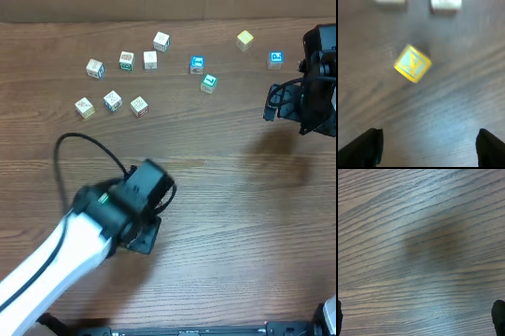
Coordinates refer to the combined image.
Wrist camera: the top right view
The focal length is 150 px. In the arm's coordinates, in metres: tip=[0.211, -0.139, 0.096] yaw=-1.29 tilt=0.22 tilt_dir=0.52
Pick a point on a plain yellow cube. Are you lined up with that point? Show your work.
Plain yellow cube: at (412, 63)
Going straight down, the gripper lands at: (428, 90)
Error right in the picture: about -0.015 m
Error up in the picture: about 0.039 m
Picture right, in the arm's axes = (cos(yaw), sin(yaw)) = (cos(-1.29), sin(-1.29)) = (0.277, -0.961)
Picture up, in the arm's axes = (-sin(yaw), cos(yaw)) = (0.961, 0.277)
Move = error right * picture right + error up * picture up = -0.015 * (0.277, -0.961) + 0.039 * (0.961, 0.277) = (0.033, 0.025) m
Goal = tip + move = (0.211, -0.139) + (0.033, 0.025) = (0.244, -0.114) m
Length of the move = sqrt(0.033^2 + 0.025^2) = 0.041 m
Lined up (within 0.02 m)? 0.041 >= 0.02, so no
